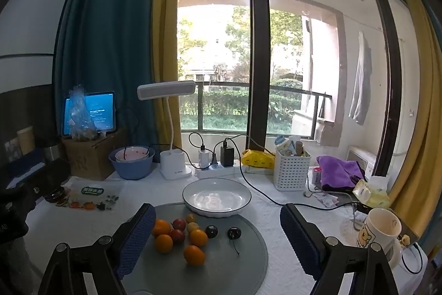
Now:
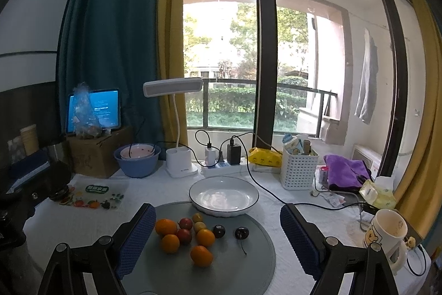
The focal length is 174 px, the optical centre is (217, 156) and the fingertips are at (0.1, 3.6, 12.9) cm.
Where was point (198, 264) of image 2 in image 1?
[191, 263]
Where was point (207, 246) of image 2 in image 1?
[200, 246]
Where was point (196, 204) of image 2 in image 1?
[190, 205]
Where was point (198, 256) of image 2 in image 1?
[191, 256]
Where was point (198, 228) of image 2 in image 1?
[191, 228]
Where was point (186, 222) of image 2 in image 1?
[179, 222]
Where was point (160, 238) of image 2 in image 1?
[153, 239]
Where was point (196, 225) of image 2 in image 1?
[189, 226]
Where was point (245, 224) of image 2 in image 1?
[238, 224]
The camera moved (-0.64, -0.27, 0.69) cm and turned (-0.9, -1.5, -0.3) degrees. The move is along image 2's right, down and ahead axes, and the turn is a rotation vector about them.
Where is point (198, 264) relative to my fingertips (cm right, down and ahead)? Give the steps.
Match in image 1: (191, 263)
Lens distortion: too large to triangulate
Depth ~ 24.6 cm
Right of the camera ~ -3.0 cm
Down from the camera ~ 17.8 cm
Offset = (right, down, depth) - fingertips = (-3.0, 17.8, 24.6) - (0.1, 3.6, 12.9) = (-3.1, 14.2, 11.7) cm
Between the fingers? no
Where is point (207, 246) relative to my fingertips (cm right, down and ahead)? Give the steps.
Match in image 1: (200, 246)
Lens distortion: too large to triangulate
Depth ~ 29.5 cm
Right of the camera ~ -1.8 cm
Down from the camera ~ 16.9 cm
Offset = (right, down, depth) - fingertips = (-1.8, 16.9, 29.5) - (0.1, 3.6, 12.9) = (-1.9, 13.3, 16.6) cm
Between the fingers? no
